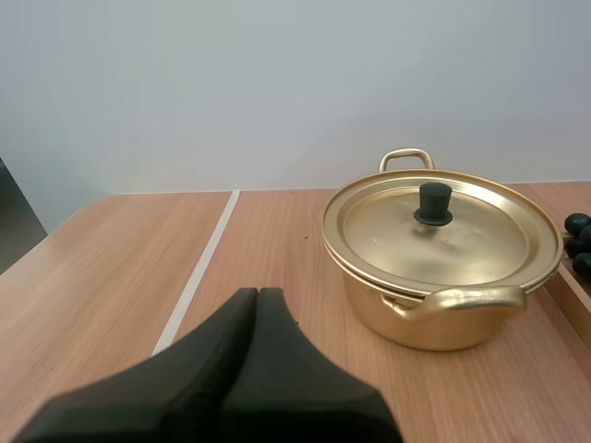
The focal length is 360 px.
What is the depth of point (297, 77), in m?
0.419
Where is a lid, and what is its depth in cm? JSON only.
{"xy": [394, 231], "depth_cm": 26.6}
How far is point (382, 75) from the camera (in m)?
0.411
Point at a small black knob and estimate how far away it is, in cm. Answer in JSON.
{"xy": [436, 194], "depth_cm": 25.6}
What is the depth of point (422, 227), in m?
0.263
